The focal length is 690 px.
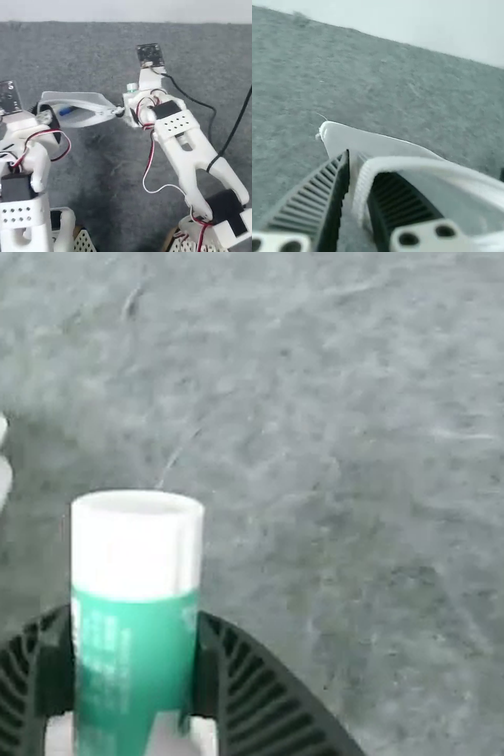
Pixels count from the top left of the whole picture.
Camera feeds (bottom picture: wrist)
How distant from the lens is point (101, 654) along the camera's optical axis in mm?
120

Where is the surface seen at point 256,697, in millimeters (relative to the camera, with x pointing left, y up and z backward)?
(-1, -31, -110)

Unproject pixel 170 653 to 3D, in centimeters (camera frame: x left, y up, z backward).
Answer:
(1.4, -2.7, -12.2)

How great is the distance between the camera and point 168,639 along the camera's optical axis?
122mm

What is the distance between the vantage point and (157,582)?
0.393 feet

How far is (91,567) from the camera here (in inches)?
4.75

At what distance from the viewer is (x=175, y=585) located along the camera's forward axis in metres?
0.122

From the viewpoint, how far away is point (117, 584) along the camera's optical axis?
0.119m

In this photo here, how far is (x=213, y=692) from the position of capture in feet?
0.408

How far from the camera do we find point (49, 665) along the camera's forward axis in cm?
11.8

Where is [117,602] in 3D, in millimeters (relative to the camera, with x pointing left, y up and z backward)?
(23, -17, -119)

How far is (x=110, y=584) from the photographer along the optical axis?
119 mm
